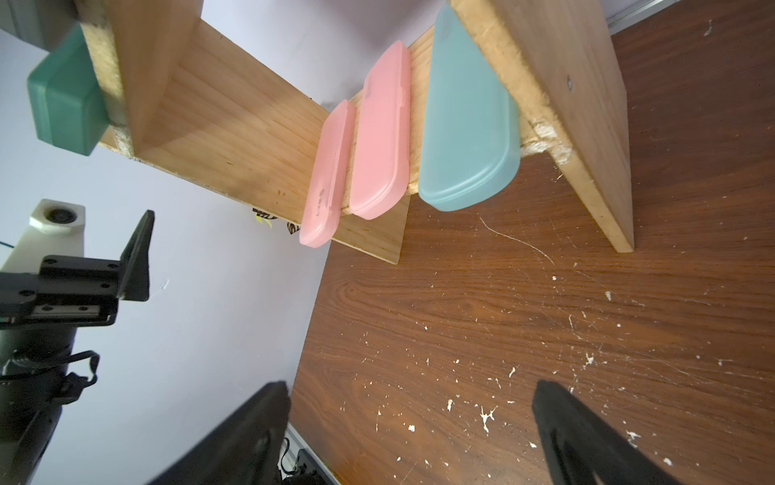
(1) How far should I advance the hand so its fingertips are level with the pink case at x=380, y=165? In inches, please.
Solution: approx. 7.9 in
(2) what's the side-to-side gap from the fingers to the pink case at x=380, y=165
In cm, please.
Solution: 2.1 cm left
